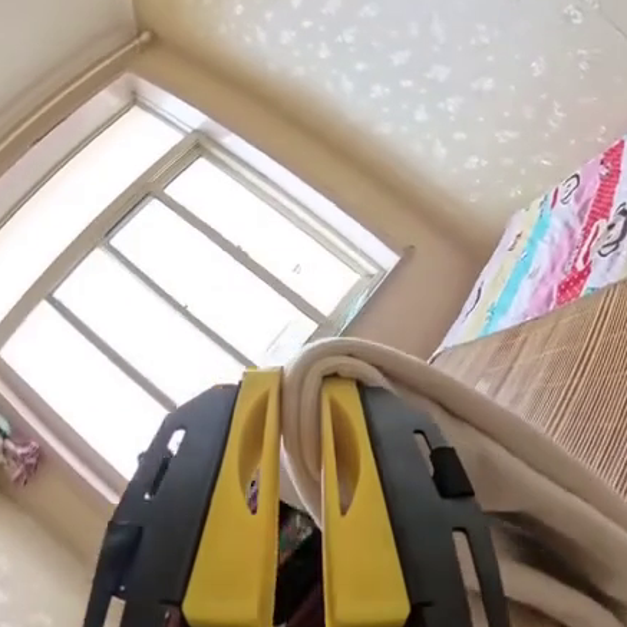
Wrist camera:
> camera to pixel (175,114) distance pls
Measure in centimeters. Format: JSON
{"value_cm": 233.7}
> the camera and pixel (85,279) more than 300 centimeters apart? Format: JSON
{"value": false}
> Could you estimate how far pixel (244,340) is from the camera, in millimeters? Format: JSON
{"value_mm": 2096}
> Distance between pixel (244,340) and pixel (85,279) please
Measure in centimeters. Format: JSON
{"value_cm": 98.4}
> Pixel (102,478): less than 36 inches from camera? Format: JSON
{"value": false}
